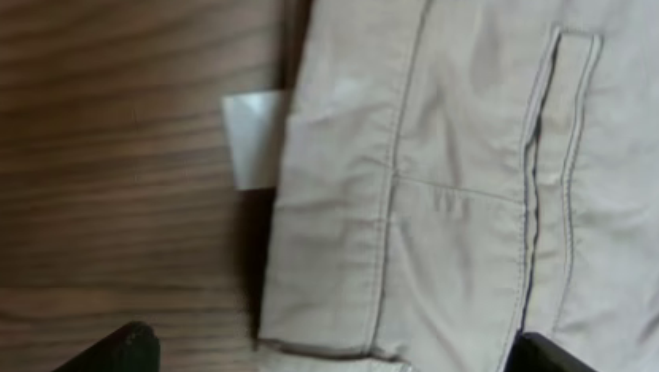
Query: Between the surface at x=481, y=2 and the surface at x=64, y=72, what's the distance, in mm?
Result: ~148 mm
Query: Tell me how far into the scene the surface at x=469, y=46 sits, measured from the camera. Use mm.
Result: I'd say 181 mm.
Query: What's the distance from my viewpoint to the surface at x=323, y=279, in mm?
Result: I'd say 173 mm.
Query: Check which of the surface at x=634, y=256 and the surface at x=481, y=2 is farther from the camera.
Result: The surface at x=634, y=256 is farther.
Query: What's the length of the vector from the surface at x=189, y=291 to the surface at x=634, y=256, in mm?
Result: It's about 179 mm.
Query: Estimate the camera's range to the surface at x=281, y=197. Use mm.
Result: Close to 172 mm.
